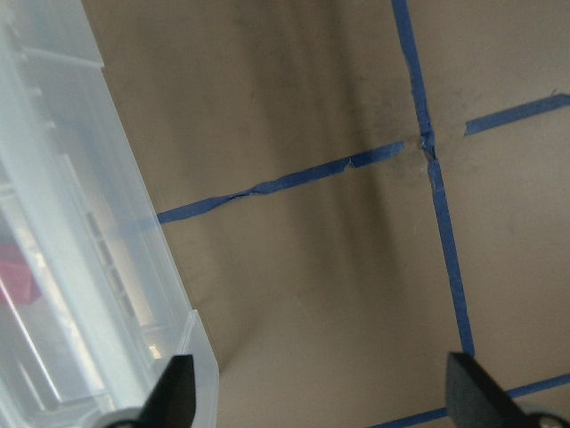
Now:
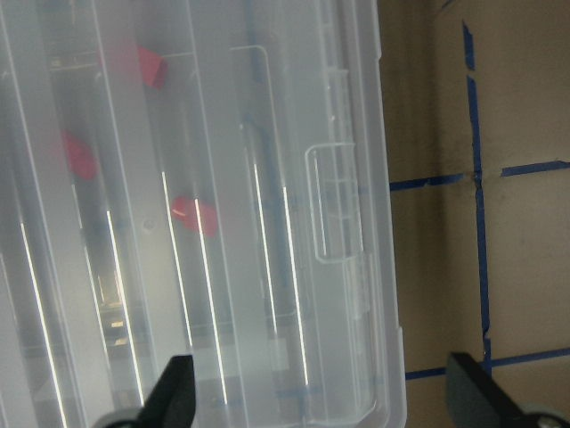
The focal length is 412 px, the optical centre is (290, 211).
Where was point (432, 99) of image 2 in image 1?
[333, 27]
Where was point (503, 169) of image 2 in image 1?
[468, 124]
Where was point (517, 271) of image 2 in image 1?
[507, 273]
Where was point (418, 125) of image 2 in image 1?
[316, 75]
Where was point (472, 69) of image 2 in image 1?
out of view
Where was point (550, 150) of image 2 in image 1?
[543, 79]
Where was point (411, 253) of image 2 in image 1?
[341, 272]
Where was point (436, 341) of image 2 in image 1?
[400, 384]
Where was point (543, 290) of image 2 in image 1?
[551, 293]
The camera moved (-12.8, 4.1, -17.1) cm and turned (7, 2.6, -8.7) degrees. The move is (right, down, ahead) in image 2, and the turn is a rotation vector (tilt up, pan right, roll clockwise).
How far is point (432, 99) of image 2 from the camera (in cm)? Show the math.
Same point in image 1: (333, 27)
Lens distortion: small
Corrected for the turn = (333, 27) rotated by (-7, -2.6, 8.7) degrees = (335, 92)
Parallax in x = 335 - 432 = -97 px
Pixels from centre = 335 - 290 = 45 px
Depth = (focal length * move right - pixels from centre * move ahead) / parallax = (412 * (-12.8) - 45 * (-17.1)) / (-97) = (-5273.6 - (-769.5)) / (-97) = -4504.1 / (-97) = 46.4 cm
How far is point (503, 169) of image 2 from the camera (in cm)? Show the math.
Same point in image 1: (468, 124)
Lens distortion: small
Corrected for the turn = (468, 124) rotated by (-7, -2.6, 8.7) degrees = (451, 202)
Parallax in x = 451 - 503 = -52 px
Pixels from centre = 451 - 290 = 161 px
Depth = (focal length * move right - pixels from centre * move ahead) / parallax = (412 * (-12.8) - 161 * (-17.1)) / (-52) = (-5273.6 - (-2753.1)) / (-52) = -2520.5 / (-52) = 48.5 cm
